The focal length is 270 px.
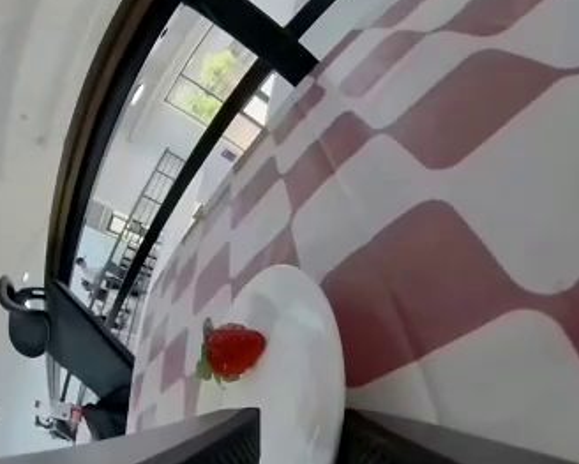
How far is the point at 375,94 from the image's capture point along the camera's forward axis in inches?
7.67

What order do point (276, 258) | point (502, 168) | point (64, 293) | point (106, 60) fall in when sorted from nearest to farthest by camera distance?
point (502, 168), point (276, 258), point (106, 60), point (64, 293)

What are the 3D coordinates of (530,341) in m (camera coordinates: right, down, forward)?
(0.073, 0.030, 0.059)

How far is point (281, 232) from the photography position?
8.17 inches

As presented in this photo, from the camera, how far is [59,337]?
55.7 cm

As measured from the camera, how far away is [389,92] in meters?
0.182

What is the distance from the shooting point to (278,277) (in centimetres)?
13.9

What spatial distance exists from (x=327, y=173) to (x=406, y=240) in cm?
9.5

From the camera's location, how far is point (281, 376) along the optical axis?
0.387 feet

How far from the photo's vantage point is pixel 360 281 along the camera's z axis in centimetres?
12.5

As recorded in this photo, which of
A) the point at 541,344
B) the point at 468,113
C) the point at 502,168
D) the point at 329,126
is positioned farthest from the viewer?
the point at 329,126

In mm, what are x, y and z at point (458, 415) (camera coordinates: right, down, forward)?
(55, 57, 64)

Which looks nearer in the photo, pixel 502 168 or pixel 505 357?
pixel 505 357

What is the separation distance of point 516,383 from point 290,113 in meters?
0.338

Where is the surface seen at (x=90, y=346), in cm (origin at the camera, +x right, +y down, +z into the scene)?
(-48.9, 26.1, 52.9)

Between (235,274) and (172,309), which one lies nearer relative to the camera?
(235,274)

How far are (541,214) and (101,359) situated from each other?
2.589 feet

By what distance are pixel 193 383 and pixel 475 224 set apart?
0.821 feet

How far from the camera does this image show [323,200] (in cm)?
18.2

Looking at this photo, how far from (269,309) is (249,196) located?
7.21 inches

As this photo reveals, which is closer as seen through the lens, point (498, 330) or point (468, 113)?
point (498, 330)

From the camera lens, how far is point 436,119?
13.4cm

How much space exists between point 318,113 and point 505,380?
258mm
